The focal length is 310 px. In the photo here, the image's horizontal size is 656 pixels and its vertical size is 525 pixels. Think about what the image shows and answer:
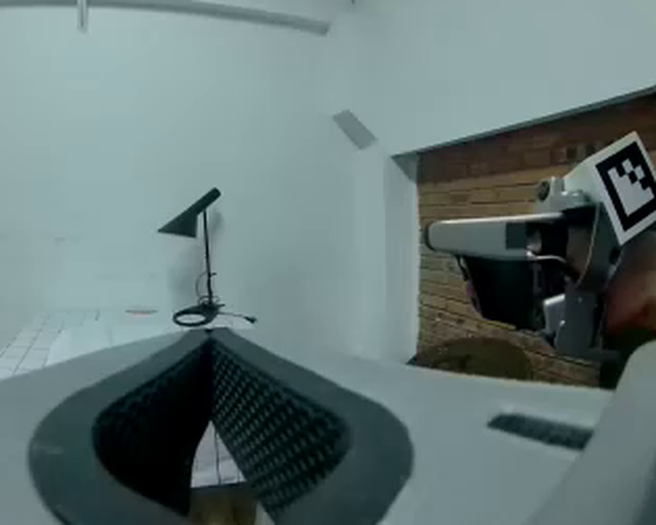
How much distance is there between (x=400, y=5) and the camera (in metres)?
1.221

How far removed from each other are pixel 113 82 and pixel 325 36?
3.729 ft

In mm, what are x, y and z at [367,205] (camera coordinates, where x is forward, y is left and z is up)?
(1615, -201, 276)

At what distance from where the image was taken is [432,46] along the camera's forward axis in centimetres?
117.2

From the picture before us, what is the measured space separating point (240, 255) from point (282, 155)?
49.7 cm

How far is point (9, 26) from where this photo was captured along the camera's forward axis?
0.601 metres

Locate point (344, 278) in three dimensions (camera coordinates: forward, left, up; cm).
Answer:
(165.2, -8.2, -7.7)

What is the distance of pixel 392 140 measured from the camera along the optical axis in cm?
146.7

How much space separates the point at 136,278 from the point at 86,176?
1.566 ft

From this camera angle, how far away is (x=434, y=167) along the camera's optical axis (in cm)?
149.5

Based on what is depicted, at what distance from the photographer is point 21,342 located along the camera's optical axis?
65.9cm

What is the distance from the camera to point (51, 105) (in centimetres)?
80.5

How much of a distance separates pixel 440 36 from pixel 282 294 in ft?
4.255

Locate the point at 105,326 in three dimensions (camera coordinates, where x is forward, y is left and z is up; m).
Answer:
(0.927, 0.738, -0.267)

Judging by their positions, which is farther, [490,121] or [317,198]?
[317,198]

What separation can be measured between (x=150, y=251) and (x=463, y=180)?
1346mm

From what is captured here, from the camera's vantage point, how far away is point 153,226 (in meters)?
1.132

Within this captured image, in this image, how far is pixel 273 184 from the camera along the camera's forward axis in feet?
4.546

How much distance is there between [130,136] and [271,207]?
0.701m

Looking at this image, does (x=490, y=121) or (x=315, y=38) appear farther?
(x=315, y=38)
